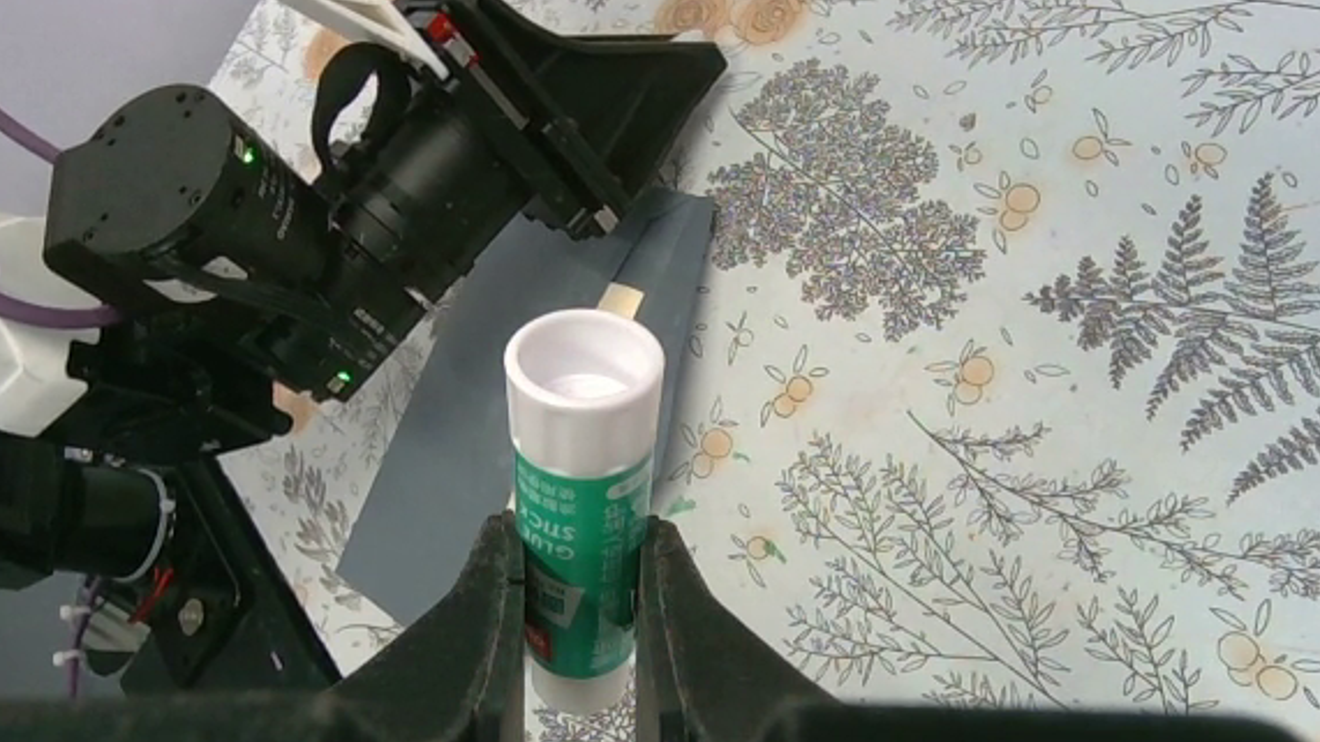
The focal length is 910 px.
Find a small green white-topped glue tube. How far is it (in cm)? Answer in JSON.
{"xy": [586, 371], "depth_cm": 11.6}
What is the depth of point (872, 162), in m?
0.33
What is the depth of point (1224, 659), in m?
0.24
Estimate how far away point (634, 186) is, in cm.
35.4
